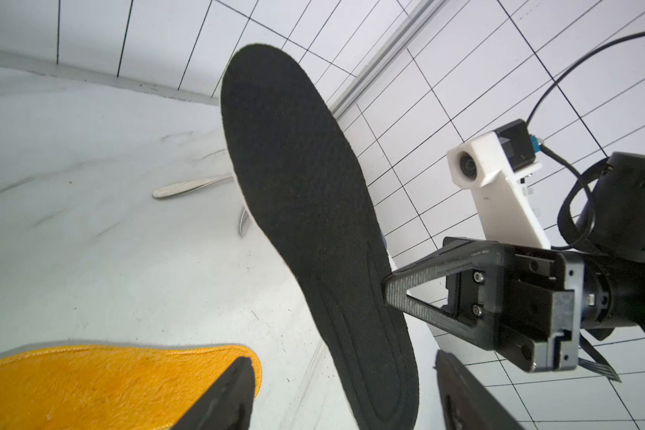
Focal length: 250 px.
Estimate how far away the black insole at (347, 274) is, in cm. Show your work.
Actual size ≈ 18.8 cm
Edges: (236, 52), (416, 410)
Size in pixels = √((416 - 236)² + (410 - 52)²) = 401 px
Depth = focal length · actual size / size in pixels = 250 · 18.8 / 401 = 11.7 cm
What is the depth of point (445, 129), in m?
0.554
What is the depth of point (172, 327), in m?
0.253
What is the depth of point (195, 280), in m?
0.287
